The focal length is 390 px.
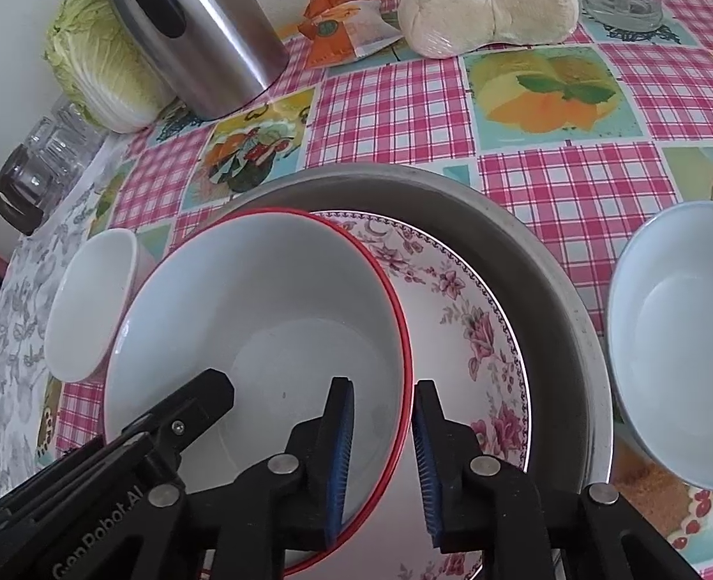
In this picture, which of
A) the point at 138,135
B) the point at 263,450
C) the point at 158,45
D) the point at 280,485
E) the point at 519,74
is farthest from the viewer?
the point at 138,135

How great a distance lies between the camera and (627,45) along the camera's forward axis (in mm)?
226

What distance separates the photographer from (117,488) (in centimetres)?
7.1

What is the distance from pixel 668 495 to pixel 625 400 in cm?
8.0

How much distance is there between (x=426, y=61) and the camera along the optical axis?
0.28m

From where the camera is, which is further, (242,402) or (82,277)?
(82,277)

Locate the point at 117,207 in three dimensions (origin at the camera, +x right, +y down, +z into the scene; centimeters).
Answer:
(-26.6, -9.0, 37.0)

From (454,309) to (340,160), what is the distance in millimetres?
162

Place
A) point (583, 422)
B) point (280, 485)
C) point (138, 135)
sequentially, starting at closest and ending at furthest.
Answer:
point (280, 485)
point (583, 422)
point (138, 135)

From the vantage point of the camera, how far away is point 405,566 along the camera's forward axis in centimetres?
11.7

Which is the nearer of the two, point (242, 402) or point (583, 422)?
point (583, 422)

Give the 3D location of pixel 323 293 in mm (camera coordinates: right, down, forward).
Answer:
(-12, 1, 149)

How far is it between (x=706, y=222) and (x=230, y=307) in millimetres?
208

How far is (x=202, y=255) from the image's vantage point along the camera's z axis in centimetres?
14.1

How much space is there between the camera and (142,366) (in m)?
0.14

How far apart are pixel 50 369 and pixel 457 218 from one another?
27.5 centimetres

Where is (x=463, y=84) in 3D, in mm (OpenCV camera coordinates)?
(78, -153, 256)

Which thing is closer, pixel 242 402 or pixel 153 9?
pixel 242 402

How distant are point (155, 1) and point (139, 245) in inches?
7.49

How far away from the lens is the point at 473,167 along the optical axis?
0.748 ft

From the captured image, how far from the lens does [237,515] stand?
0.205ft

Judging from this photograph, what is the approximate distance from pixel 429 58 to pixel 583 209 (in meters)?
0.19

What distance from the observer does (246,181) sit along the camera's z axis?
0.30m
